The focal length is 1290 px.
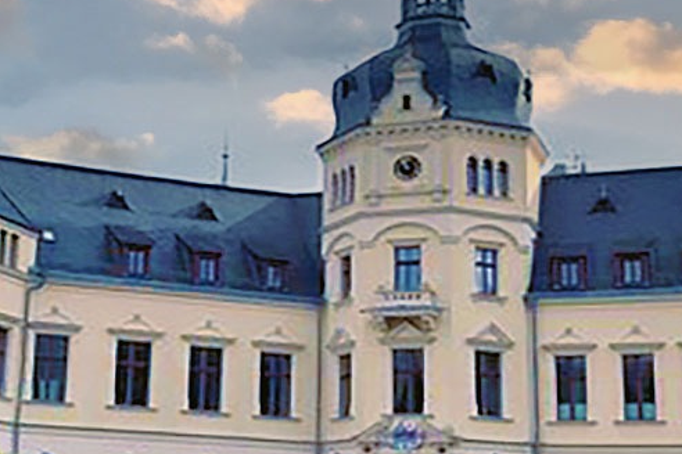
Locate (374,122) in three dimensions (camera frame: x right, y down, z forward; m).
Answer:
(1.12, -3.57, 44.46)

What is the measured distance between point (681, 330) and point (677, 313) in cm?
57

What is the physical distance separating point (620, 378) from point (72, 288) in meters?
18.6

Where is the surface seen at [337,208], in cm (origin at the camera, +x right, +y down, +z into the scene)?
(-15, -66, 4596)

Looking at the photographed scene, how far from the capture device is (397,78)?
44.7 m

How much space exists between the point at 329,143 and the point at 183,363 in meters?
9.51

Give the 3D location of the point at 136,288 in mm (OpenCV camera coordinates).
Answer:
(-6997, 2111, 43708)

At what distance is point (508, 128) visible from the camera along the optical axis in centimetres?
4473

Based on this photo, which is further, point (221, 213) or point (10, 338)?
point (221, 213)

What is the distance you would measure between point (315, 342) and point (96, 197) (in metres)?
9.48

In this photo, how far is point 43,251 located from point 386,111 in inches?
496

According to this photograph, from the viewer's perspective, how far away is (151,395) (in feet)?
142

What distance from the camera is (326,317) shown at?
46.2 m

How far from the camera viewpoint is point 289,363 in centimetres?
4589

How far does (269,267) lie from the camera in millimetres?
47118

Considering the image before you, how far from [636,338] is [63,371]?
754 inches

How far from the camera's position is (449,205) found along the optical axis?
43703 millimetres

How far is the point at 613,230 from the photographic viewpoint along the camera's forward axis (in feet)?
152

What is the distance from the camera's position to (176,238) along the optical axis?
4610 centimetres
